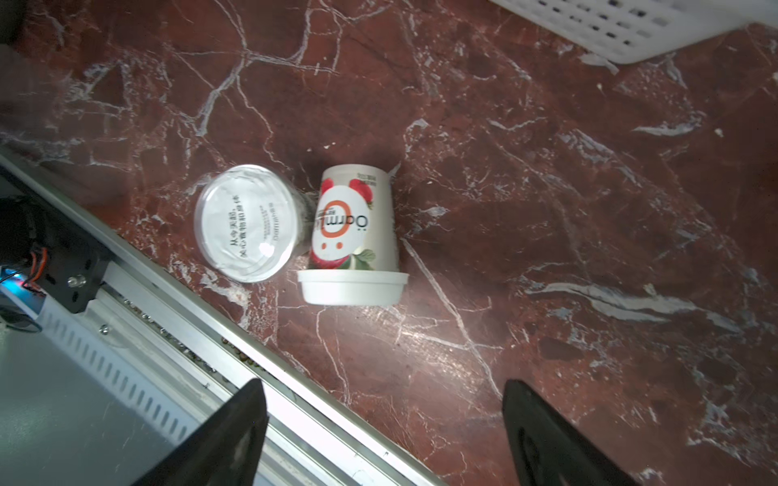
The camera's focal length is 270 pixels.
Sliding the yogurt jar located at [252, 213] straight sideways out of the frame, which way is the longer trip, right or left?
Right.
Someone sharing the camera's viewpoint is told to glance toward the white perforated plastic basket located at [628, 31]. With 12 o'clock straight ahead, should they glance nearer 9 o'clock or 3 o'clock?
3 o'clock.
